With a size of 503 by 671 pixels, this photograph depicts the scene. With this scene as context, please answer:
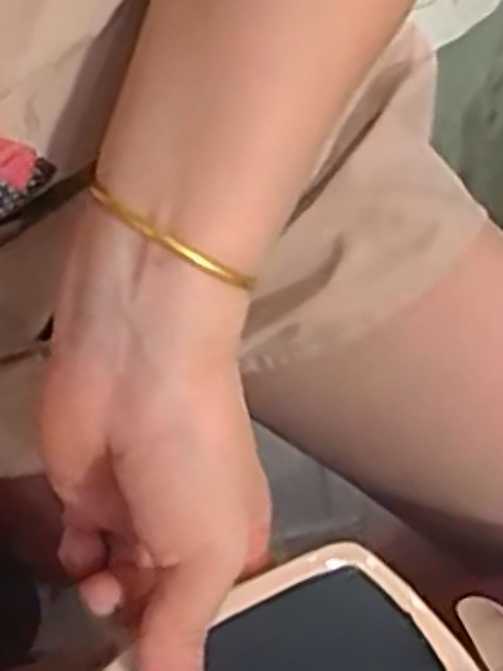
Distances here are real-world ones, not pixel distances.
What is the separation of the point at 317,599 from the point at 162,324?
0.365 feet

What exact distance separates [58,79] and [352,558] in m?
0.182

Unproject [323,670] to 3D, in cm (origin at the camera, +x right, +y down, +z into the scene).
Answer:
(2.3, 10.6, 34.1)

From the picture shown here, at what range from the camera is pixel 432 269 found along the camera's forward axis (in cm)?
43.9

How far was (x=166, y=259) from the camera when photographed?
0.302m

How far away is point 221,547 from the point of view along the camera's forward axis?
0.310 m

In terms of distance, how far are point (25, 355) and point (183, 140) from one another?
0.586 ft

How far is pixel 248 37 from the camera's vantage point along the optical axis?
0.980 ft

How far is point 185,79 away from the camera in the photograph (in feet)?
0.997

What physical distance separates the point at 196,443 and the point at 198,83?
4.03 inches

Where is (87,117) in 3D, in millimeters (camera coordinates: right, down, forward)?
(-53, -70, 339)

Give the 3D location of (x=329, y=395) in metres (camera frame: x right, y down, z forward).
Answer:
(0.033, 0.026, 0.460)

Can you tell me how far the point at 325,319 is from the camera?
1.436 ft

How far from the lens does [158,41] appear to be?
31.0 centimetres

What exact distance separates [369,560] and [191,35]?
179mm

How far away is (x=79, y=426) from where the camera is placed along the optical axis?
315 millimetres

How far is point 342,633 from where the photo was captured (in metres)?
0.348
